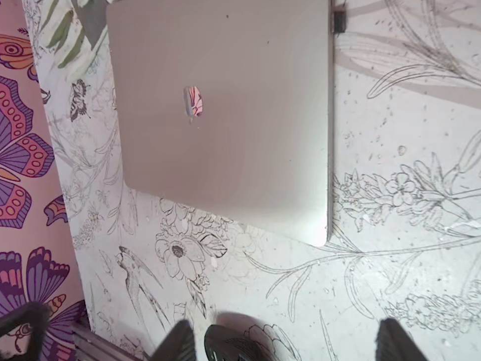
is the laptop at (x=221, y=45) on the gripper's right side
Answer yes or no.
No.
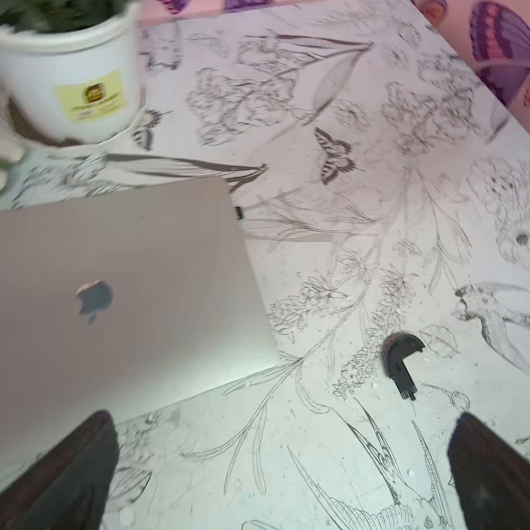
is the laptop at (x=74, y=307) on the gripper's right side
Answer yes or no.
No.
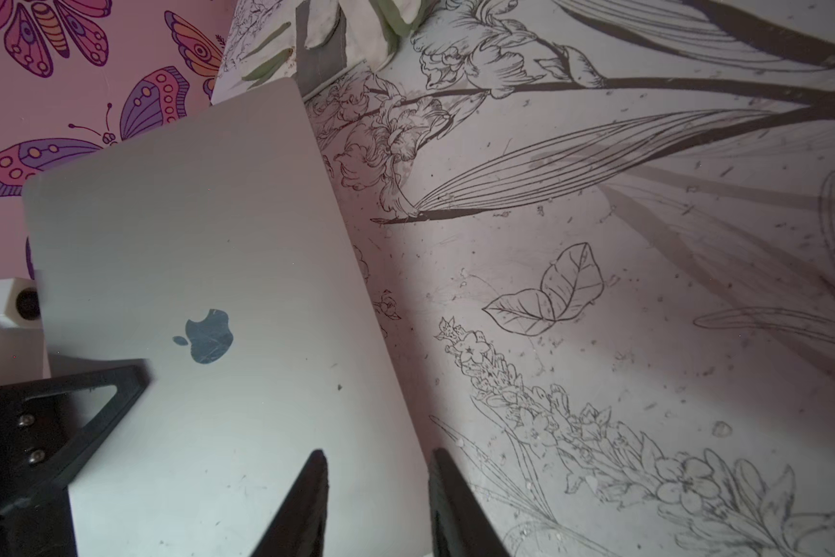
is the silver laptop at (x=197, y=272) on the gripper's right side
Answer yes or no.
No.
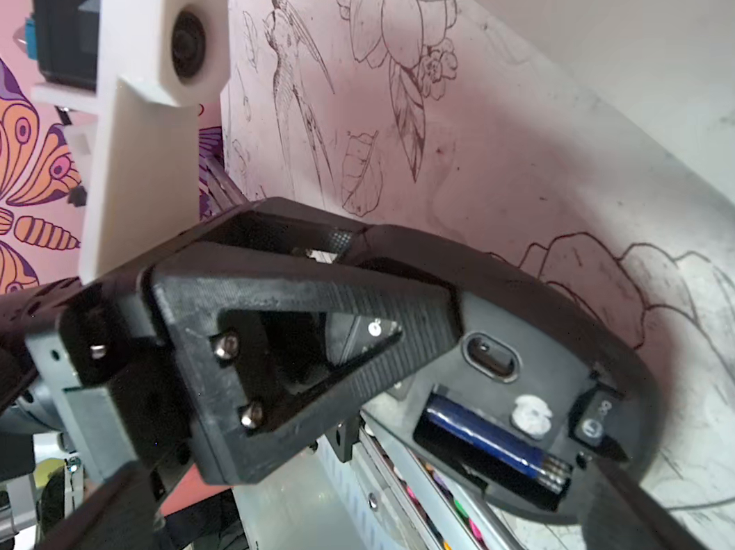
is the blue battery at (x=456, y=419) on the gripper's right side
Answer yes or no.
Yes.
